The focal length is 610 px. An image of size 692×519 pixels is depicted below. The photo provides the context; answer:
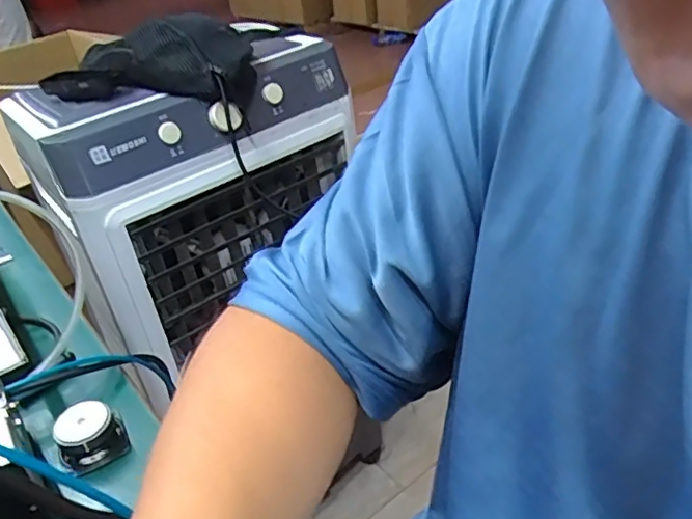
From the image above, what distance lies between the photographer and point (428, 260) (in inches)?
11.70

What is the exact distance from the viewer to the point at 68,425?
1.498 feet

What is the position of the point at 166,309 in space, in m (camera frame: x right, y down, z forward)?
(-0.233, 0.065, 0.783)

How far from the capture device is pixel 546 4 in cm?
24.8

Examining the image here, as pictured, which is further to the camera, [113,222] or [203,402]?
[113,222]

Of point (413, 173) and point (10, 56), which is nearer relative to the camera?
point (413, 173)

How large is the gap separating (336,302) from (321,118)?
0.543 m

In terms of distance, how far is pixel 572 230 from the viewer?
9.69 inches

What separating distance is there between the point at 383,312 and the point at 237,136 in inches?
19.02

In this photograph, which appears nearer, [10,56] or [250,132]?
[250,132]

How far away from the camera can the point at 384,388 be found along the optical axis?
35.5 cm

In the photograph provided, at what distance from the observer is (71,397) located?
20.46 inches

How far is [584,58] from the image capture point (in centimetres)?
24.1

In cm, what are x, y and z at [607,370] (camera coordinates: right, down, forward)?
(10.1, 4.3, 24.3)

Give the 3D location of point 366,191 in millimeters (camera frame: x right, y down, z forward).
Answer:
(11, -35, 317)

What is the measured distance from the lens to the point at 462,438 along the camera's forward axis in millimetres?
305

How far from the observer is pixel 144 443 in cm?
48.1

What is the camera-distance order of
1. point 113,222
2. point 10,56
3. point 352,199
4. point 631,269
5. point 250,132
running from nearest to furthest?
1. point 631,269
2. point 352,199
3. point 113,222
4. point 250,132
5. point 10,56

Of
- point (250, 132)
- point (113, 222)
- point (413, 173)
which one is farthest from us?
point (250, 132)

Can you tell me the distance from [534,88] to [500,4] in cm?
4.4

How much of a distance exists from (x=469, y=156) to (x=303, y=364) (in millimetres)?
134

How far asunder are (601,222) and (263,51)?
66.8cm

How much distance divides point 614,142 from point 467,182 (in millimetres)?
67
